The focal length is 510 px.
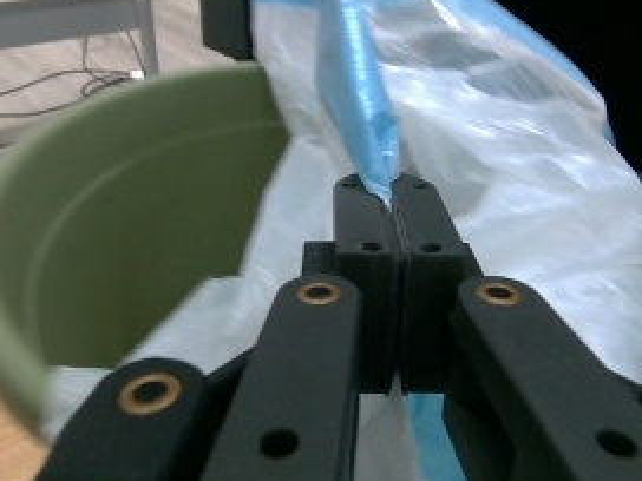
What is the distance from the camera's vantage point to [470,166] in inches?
5.66

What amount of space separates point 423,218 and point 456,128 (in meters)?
0.060

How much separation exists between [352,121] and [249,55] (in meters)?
1.907

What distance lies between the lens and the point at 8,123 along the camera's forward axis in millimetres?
1819

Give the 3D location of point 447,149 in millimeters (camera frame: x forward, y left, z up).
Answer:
(145, -37, 26)

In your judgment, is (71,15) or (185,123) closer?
(185,123)

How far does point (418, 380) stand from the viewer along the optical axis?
0.089m

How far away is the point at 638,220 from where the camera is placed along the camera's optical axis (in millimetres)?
135

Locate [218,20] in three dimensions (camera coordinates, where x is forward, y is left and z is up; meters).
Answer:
(2.042, 0.406, 0.880)

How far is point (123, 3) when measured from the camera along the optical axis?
186.9 cm

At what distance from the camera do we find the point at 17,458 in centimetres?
29.2

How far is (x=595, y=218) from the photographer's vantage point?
13.2 cm

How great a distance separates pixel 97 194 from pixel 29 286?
0.058 metres

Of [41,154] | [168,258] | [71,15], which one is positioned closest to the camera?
[41,154]

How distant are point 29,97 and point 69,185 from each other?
2110mm

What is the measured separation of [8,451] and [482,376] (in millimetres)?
316

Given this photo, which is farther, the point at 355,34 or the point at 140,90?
the point at 140,90

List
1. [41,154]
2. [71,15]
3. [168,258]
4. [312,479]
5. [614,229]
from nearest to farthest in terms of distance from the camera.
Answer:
[312,479] < [614,229] < [41,154] < [168,258] < [71,15]

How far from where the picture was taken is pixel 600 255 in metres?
0.127

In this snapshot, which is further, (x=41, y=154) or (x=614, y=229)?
(x=41, y=154)

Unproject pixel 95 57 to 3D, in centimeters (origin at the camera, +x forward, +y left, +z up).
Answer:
(229.2, 99.0, 80.8)

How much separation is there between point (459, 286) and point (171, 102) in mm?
190

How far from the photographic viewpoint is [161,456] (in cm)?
5.1
